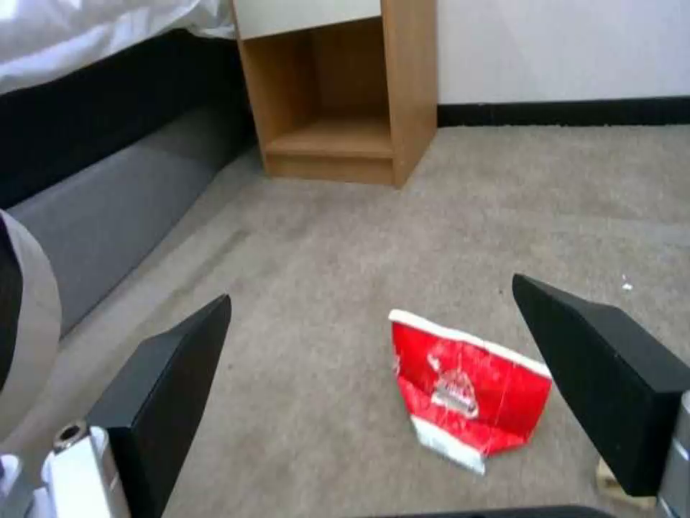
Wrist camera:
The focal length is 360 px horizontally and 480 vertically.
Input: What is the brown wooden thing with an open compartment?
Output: It looks like a small bedside cabinet.
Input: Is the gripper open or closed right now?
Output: It's open.
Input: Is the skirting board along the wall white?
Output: No, it's black.
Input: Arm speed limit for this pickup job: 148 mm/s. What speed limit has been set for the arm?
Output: 148 mm/s
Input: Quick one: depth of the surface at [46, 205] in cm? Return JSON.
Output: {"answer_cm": 59.7}
